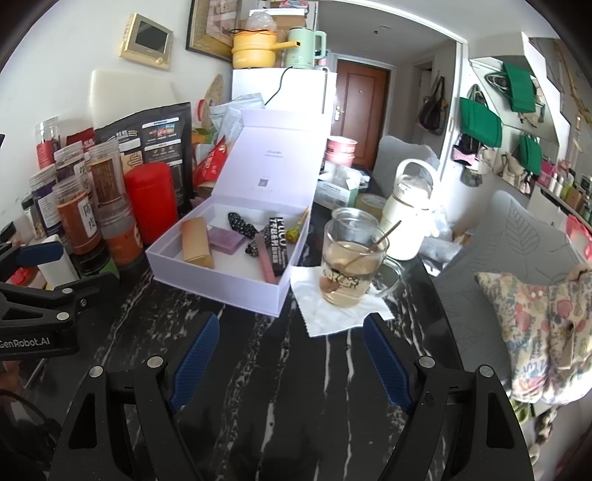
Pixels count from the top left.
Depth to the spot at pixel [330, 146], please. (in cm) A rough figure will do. 56 cm or so.
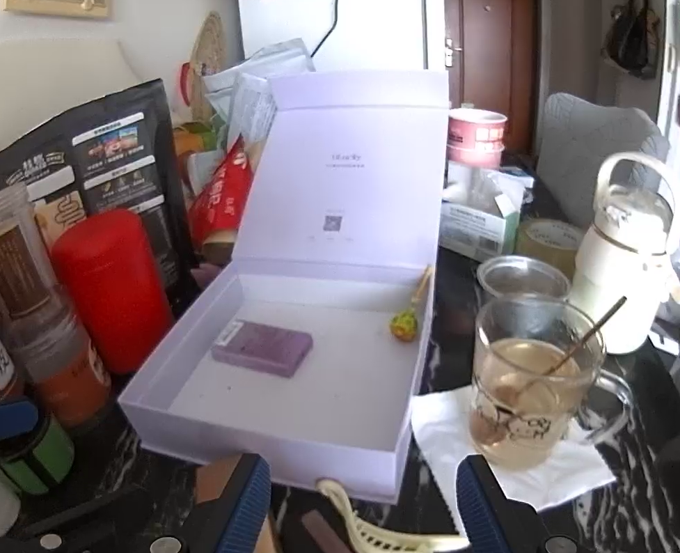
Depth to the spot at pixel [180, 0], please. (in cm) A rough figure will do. 80 cm or so.
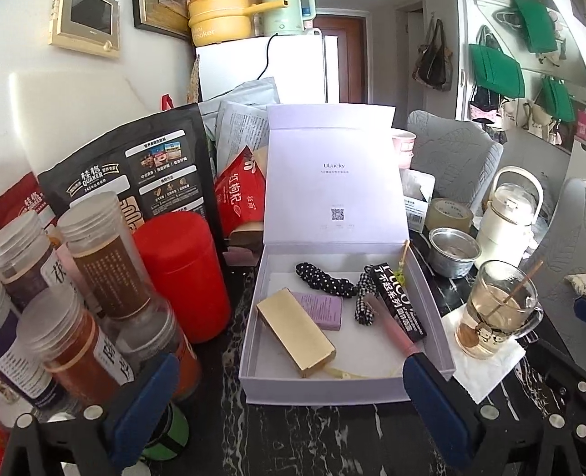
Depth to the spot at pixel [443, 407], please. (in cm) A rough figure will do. 7 cm or so.
